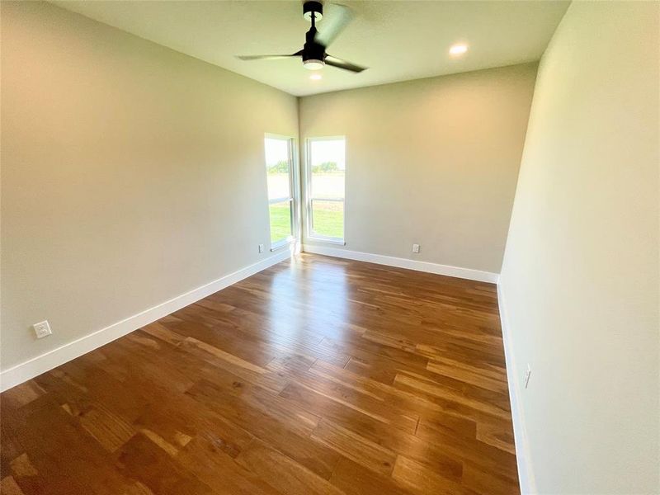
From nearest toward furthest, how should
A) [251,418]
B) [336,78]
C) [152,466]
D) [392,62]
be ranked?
[152,466] → [251,418] → [392,62] → [336,78]

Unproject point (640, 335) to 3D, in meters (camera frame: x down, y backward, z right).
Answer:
(0.21, -0.65, 0.75)

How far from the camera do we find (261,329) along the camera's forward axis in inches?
101

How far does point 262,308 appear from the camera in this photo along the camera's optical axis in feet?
9.64

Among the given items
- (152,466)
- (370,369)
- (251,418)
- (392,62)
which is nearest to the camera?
(152,466)

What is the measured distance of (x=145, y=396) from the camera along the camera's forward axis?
182 cm

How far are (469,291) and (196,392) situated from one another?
3058mm

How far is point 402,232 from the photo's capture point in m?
3.97

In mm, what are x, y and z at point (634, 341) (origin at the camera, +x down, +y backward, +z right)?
(233, -666, 750)

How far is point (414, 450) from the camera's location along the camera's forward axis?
1469mm

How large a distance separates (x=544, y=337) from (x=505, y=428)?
65 cm

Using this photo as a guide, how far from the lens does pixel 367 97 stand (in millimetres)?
3721

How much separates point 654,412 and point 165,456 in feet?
6.39

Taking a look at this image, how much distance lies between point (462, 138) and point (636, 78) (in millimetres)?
2697

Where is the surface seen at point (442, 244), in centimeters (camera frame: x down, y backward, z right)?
(-4, -374, 156)

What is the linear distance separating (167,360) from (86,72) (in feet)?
7.47

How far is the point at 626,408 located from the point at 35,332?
3157 millimetres

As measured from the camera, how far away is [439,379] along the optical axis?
1957 millimetres

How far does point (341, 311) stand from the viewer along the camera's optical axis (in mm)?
2873

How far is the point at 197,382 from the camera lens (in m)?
1.94

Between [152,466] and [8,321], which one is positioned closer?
[152,466]

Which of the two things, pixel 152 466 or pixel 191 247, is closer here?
pixel 152 466

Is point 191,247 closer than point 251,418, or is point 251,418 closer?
point 251,418
